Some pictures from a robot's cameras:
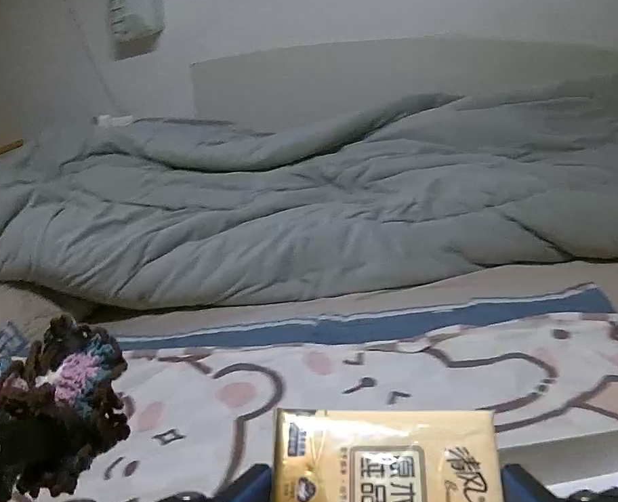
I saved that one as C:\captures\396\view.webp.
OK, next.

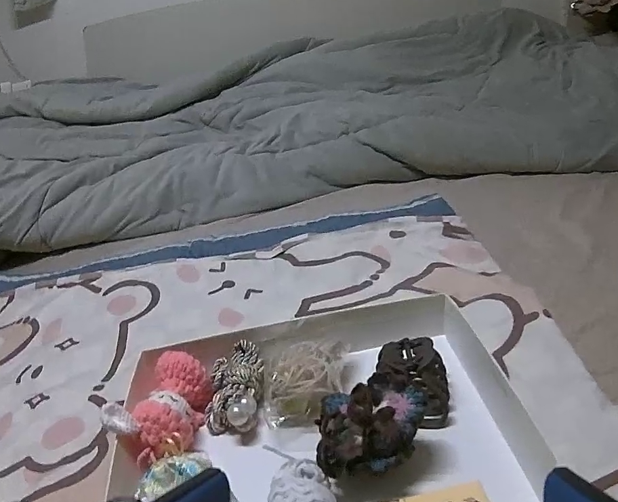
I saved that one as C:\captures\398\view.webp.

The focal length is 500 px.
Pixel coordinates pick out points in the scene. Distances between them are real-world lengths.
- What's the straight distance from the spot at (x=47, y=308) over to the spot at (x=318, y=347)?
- 44.7 cm.
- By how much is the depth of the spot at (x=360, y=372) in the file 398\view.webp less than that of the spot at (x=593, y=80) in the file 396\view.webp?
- 52.4 cm.
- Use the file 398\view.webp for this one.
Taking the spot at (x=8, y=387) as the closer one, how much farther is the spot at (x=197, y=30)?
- 74.1 cm.
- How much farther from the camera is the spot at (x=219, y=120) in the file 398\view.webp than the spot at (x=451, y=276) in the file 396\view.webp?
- 30.0 cm.
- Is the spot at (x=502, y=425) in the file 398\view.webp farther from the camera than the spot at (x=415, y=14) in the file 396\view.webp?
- No.
